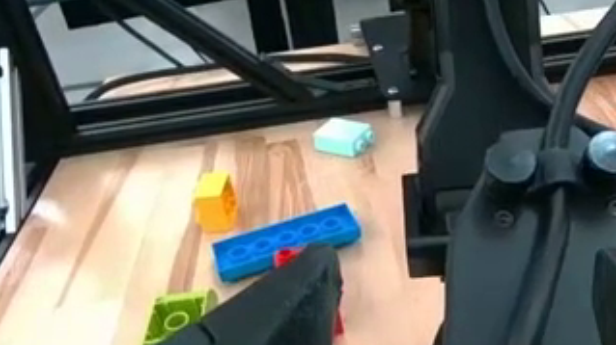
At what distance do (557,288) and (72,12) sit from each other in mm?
878

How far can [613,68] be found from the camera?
1.889 feet

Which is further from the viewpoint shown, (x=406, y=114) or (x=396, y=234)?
(x=406, y=114)

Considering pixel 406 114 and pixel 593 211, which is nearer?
pixel 593 211

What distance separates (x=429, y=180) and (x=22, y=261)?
356mm

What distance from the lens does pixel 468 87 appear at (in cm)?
22.7

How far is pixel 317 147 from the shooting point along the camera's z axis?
548 millimetres

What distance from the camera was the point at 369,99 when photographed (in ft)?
1.916

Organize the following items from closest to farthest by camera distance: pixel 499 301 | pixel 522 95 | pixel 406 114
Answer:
pixel 499 301
pixel 522 95
pixel 406 114

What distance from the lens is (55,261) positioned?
1.560ft

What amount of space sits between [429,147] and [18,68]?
0.438 meters

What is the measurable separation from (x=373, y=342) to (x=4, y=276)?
270mm

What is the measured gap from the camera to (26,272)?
18.52 inches

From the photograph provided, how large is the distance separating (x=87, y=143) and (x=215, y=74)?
158 mm

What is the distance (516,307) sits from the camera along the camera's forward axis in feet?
0.448

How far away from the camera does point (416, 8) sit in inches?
22.46

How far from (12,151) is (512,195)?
47.8cm

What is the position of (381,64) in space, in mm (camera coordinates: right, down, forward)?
(74, -107, 616)

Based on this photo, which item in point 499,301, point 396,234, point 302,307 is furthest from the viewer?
point 396,234

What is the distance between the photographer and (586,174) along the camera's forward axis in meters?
0.148

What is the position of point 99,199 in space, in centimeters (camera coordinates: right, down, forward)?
(-16.4, 2.1, 53.8)

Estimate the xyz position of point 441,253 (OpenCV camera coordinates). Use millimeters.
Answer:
(44, 27, 204)
